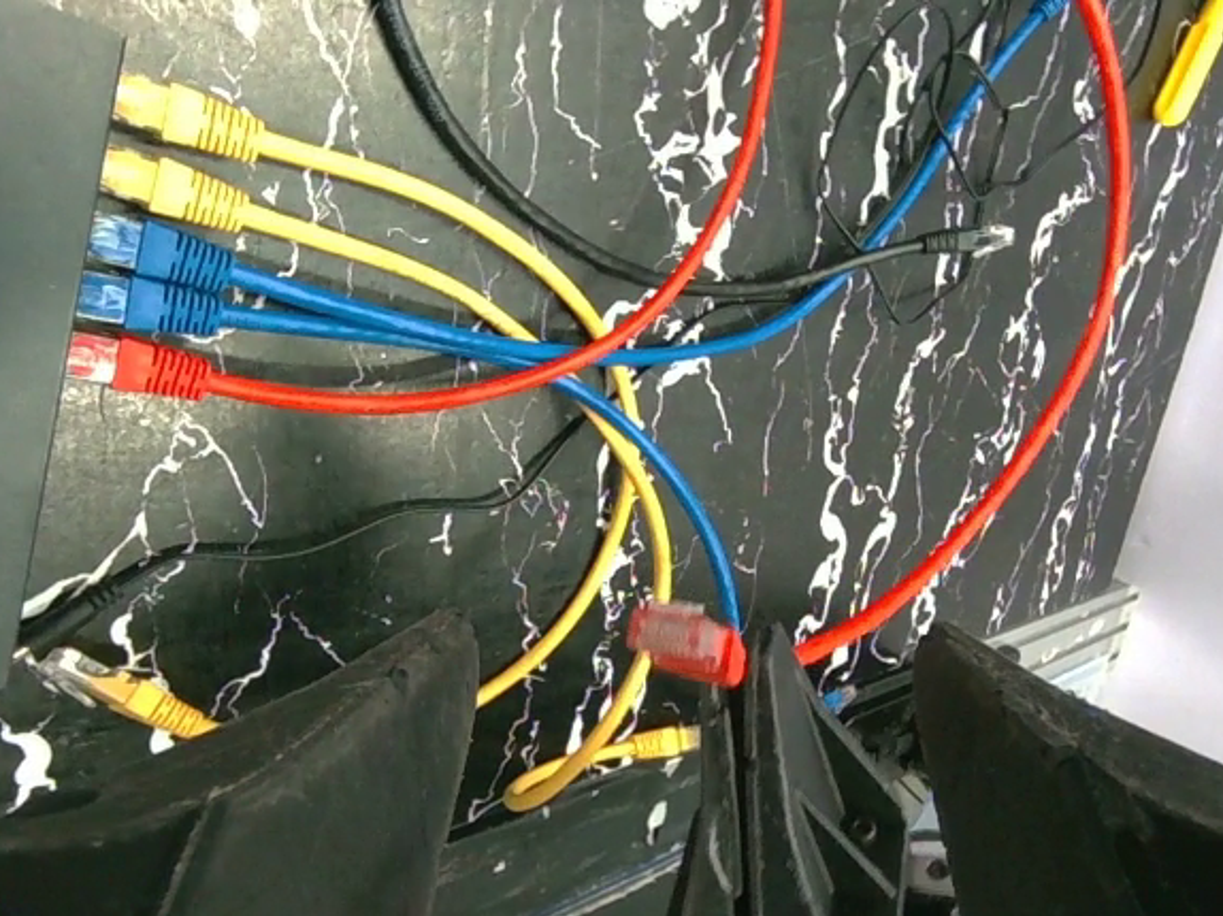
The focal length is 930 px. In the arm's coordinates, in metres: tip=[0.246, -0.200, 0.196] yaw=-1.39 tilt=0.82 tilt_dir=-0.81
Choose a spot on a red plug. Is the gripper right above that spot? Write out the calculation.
Red plug: at (128, 363)
Going straight down, the gripper lands at: (306, 388)
Gap right in the image ≈ -0.041 m
Gap up in the image ≈ 0.017 m
Image right, in the arm's axes = (cos(yaw), sin(yaw)) = (cos(-1.39), sin(-1.39)) = (0.180, -0.984)
Image up, in the arm's axes = (-sin(yaw), cos(yaw)) = (0.984, 0.180)
Move = gap right · image right + gap up · image up = -0.041 · (0.180, -0.984) + 0.017 · (0.984, 0.180) = (0.009, 0.043) m
Goal = tip + move = (0.246, -0.200) + (0.009, 0.043) = (0.255, -0.157) m
Distance to move = √(0.009² + 0.043²) = 0.044 m
Lined up (within 0.02 m)? 0.044 ≥ 0.02, so no
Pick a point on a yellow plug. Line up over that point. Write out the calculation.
Yellow plug: at (180, 116)
Going straight down, the gripper lands at: (306, 388)
Gap right in the image ≈ -0.017 m
Gap up in the image ≈ 0.072 m
Image right, in the arm's axes = (cos(yaw), sin(yaw)) = (cos(-1.39), sin(-1.39)) = (0.180, -0.984)
Image up, in the arm's axes = (-sin(yaw), cos(yaw)) = (0.984, 0.180)
Move = gap right · image right + gap up · image up = -0.017 · (0.180, -0.984) + 0.072 · (0.984, 0.180) = (0.068, 0.030) m
Goal = tip + move = (0.246, -0.200) + (0.068, 0.030) = (0.314, -0.170) m
Distance to move = √(0.068² + 0.030²) = 0.074 m
Lined up before the move (within 0.02 m)? 0.074 ≥ 0.02, so no
